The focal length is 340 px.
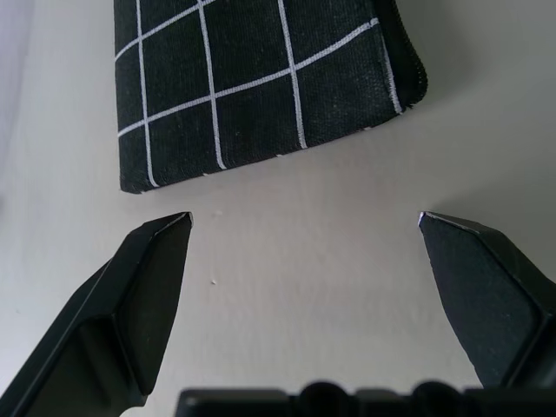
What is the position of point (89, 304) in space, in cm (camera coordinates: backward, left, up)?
(-6.0, 3.4, -1.7)

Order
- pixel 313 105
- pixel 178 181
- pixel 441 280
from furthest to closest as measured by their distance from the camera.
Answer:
pixel 178 181, pixel 313 105, pixel 441 280

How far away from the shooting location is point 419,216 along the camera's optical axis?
0.107 metres

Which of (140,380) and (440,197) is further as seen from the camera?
(440,197)

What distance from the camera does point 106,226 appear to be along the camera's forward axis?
0.169 m

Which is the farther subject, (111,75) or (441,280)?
(111,75)

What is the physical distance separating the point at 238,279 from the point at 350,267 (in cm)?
4.4

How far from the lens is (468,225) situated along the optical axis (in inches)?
3.24

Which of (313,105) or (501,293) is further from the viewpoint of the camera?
(313,105)

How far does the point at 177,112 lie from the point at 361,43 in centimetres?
7.8

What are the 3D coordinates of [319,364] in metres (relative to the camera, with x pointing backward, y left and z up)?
(-0.115, -0.014, -0.053)

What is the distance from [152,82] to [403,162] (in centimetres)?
11.2

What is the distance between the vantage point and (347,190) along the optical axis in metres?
0.118

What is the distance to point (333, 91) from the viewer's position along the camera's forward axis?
4.33 inches

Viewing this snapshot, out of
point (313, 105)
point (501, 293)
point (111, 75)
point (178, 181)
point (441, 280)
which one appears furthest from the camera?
point (111, 75)

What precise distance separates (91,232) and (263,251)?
10.0 cm

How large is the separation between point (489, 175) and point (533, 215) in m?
0.016

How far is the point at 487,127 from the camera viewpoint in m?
0.101

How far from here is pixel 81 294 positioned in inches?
2.47

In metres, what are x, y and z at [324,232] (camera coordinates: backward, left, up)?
(-0.120, -0.016, -0.008)

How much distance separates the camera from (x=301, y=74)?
116mm

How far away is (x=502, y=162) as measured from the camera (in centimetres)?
9.8
